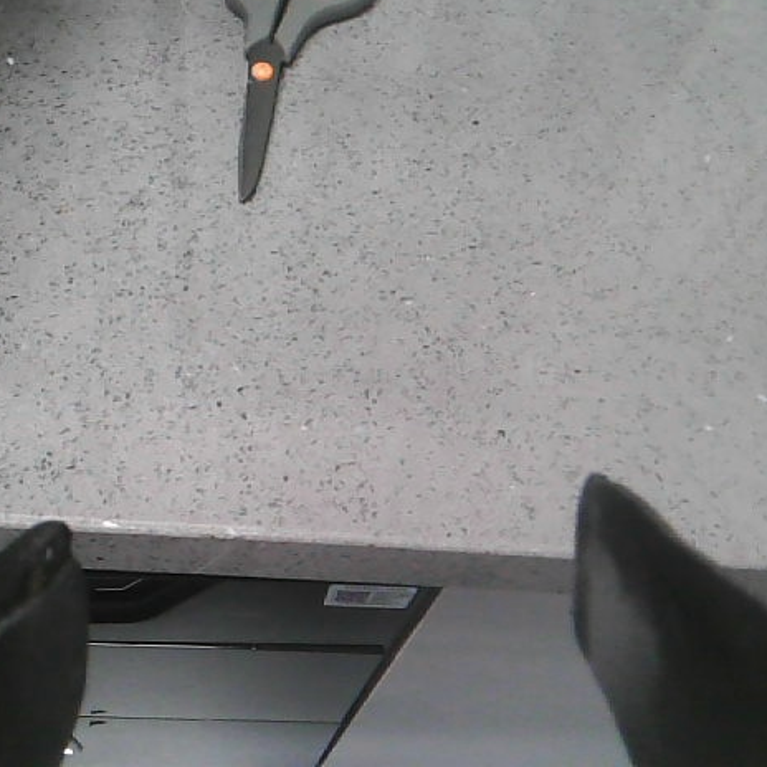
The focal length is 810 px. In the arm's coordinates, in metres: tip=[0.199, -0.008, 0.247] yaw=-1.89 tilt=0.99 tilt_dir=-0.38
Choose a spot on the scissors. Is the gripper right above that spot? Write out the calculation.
Scissors: pixel (281, 15)
Spot straight below the gripper: (299, 759)
Offset right in the image ~ -0.011 m
Offset up in the image ~ 0.345 m
Image right, in the arm's axes = (cos(yaw), sin(yaw)) = (cos(-1.89), sin(-1.89)) = (-0.314, -0.949)
Image up, in the arm's axes = (-sin(yaw), cos(yaw)) = (0.949, -0.314)
Move = offset right * image right + offset up * image up = -0.011 * (-0.314, -0.949) + 0.345 * (0.949, -0.314) = (0.331, -0.098) m
Goal = tip + move = (0.199, -0.008) + (0.331, -0.098) = (0.530, -0.106) m
Distance to move = sqrt(0.331**2 + (-0.098)**2) = 0.345 m
Lined up (within 0.02 m)? 0.345 >= 0.02, so no
